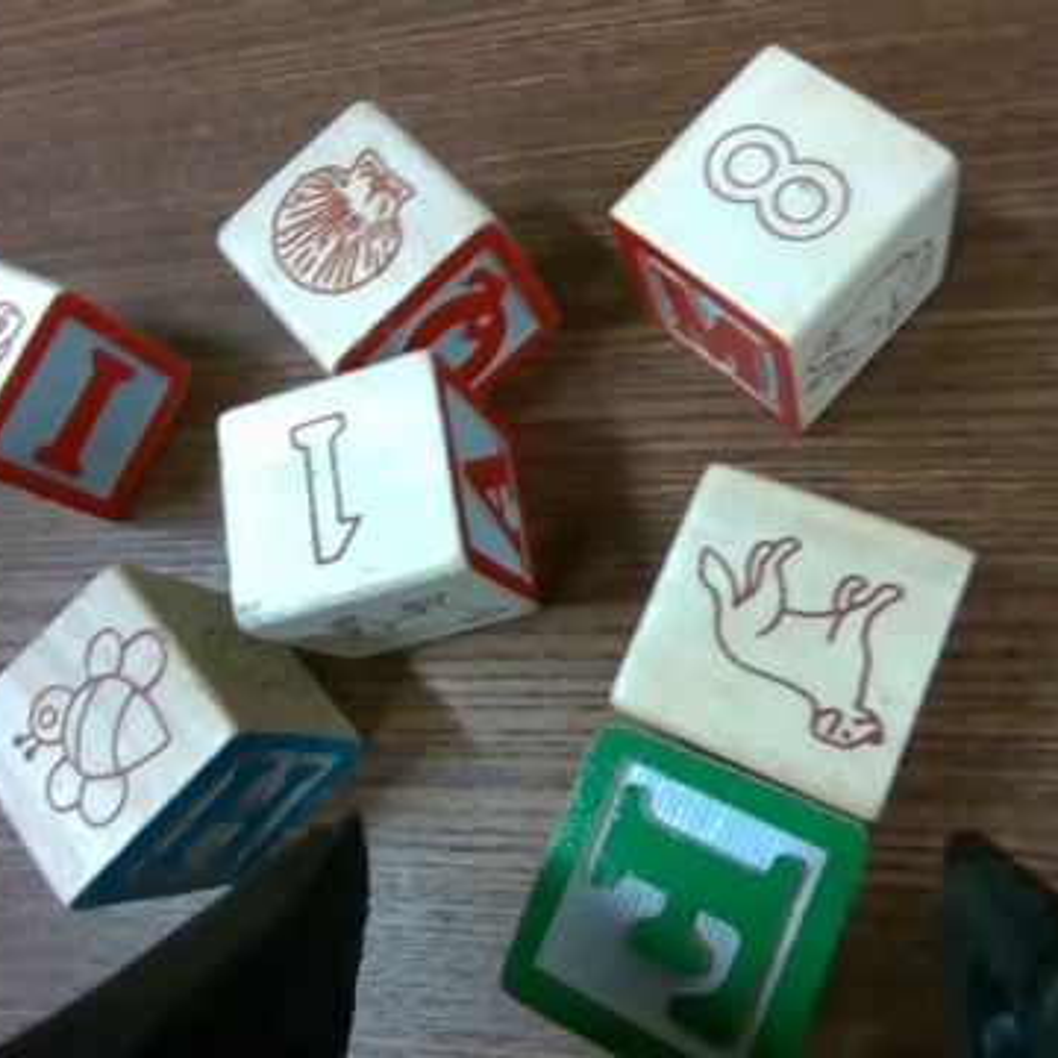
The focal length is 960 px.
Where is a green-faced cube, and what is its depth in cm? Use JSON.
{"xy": [703, 868], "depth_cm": 9.6}
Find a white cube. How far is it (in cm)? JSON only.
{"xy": [789, 216], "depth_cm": 11.6}
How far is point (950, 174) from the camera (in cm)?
11.4
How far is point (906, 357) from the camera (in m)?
0.14
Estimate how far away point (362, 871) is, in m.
0.10
